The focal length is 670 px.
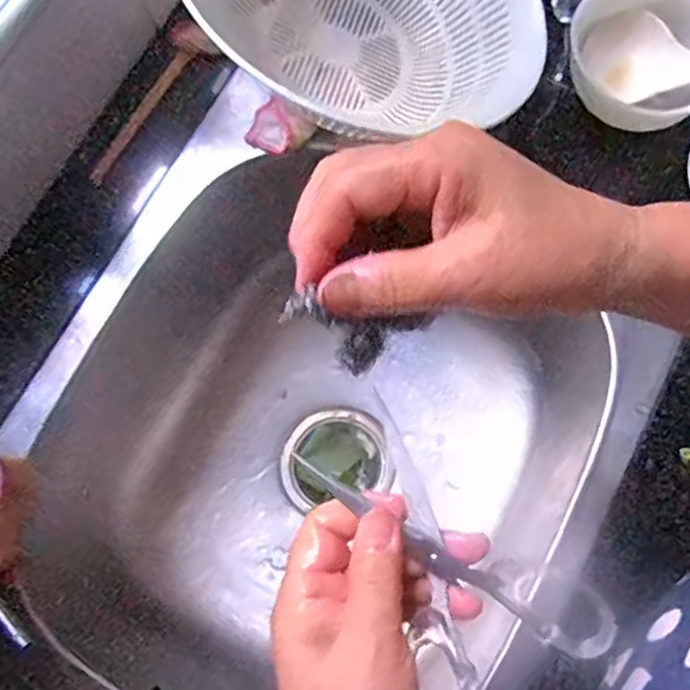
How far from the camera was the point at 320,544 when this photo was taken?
0.957 ft

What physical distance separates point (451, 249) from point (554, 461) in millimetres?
316

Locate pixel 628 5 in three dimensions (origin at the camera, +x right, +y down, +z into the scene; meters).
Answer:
(0.217, -0.255, 0.505)

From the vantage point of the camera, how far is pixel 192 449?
609mm

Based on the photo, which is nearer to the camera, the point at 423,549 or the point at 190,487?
the point at 423,549

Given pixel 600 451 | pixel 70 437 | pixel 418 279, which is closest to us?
pixel 418 279

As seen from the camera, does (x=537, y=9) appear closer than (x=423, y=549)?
No

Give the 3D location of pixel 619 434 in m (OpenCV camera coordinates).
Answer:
(0.193, 0.064, 0.450)

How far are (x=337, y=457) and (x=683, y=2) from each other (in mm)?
474

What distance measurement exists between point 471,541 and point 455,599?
2.6 cm

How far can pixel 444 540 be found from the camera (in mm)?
288

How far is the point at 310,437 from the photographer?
0.649 meters

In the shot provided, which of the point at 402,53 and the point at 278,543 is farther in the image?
the point at 278,543

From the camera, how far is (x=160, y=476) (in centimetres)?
58.7

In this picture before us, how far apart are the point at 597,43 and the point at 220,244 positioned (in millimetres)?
345

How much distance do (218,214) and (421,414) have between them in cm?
26.4

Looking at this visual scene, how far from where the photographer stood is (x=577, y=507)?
17.17 inches

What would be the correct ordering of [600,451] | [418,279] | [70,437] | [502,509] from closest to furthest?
[418,279]
[600,451]
[70,437]
[502,509]

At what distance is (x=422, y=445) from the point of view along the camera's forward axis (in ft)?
2.089

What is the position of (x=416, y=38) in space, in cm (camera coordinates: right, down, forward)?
(6.0, -24.3, 54.4)

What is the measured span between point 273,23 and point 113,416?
333mm

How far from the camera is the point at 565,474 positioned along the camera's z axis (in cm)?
46.4

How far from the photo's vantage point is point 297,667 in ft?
0.848
